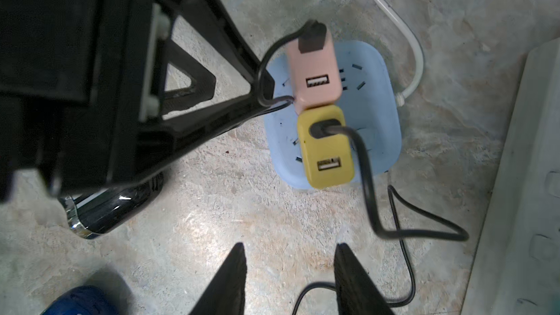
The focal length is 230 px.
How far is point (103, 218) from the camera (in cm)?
17.1
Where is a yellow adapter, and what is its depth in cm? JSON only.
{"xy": [328, 163], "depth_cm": 12.0}
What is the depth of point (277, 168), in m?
0.163
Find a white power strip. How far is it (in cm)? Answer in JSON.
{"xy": [536, 278], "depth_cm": 15.3}
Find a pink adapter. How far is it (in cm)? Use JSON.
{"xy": [317, 86], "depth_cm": 12.0}
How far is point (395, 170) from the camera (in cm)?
18.9
